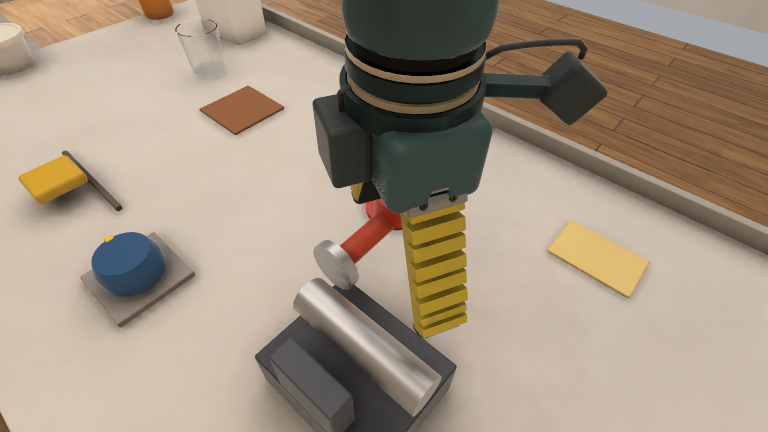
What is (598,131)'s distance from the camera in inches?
80.26

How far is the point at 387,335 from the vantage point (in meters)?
0.28

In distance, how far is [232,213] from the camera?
493 millimetres

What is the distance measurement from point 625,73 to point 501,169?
2353mm

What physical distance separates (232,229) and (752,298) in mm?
549

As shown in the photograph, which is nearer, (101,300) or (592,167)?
(101,300)

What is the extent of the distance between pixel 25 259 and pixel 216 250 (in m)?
0.20

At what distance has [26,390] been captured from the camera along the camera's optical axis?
35.5 centimetres

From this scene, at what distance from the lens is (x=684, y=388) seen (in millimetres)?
363

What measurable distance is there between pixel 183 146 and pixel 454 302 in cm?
47.7

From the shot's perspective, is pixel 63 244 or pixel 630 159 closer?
pixel 63 244

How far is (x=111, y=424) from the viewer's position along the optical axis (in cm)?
33.8

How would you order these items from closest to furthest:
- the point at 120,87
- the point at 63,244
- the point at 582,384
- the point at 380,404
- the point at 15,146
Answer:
the point at 380,404, the point at 582,384, the point at 63,244, the point at 15,146, the point at 120,87

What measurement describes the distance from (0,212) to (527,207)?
24.28 inches

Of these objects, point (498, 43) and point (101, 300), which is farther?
point (498, 43)

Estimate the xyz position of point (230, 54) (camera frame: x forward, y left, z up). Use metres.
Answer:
(0.747, 0.272, 0.286)

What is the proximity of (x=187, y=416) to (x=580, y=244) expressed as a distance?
416mm

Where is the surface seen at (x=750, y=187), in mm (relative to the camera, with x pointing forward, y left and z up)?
(1788, -1553, 121)

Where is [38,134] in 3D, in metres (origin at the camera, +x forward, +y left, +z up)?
(0.587, 0.481, 0.113)

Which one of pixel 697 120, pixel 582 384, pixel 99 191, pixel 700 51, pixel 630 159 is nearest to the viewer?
pixel 582 384

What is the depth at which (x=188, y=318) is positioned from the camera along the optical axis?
0.40 m

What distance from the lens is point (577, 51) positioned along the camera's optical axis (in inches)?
101.64

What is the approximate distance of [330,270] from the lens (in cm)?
34.4
